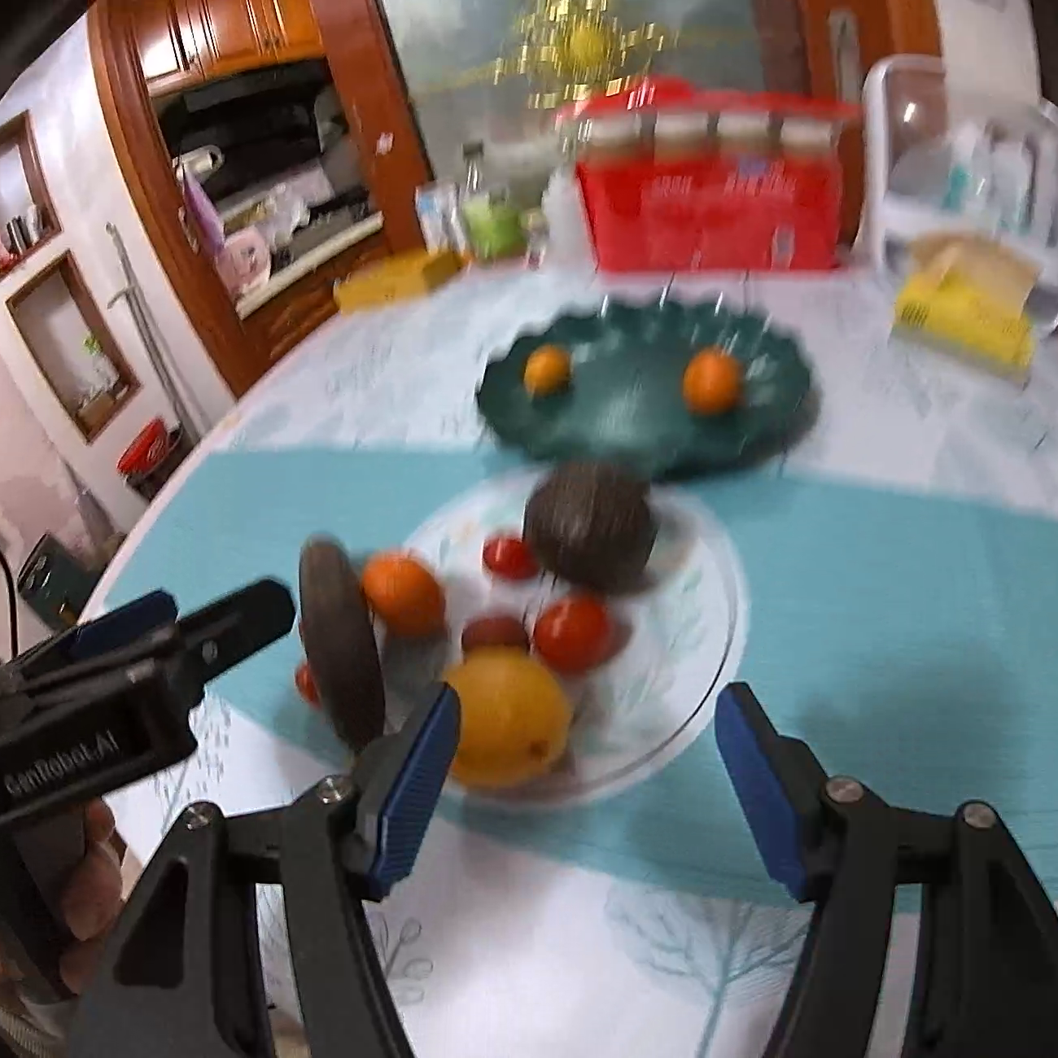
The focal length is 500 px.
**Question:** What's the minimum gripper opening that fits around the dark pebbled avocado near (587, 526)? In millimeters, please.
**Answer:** 60 millimetres.

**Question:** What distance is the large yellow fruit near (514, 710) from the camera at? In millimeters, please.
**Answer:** 165 millimetres.

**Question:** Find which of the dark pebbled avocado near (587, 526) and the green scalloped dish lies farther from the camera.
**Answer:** The green scalloped dish.

